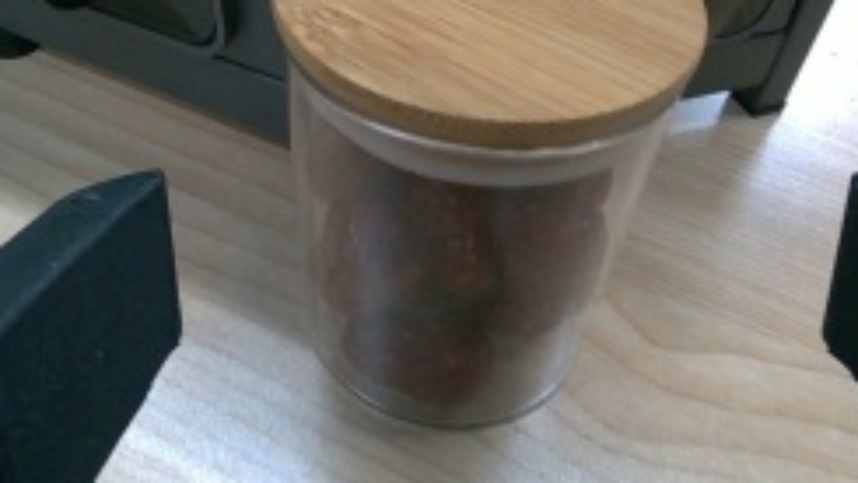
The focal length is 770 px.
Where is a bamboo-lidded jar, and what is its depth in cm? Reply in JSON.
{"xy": [492, 19], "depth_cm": 9.0}
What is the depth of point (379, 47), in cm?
8.5
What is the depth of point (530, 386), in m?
0.123
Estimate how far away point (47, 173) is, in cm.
15.9
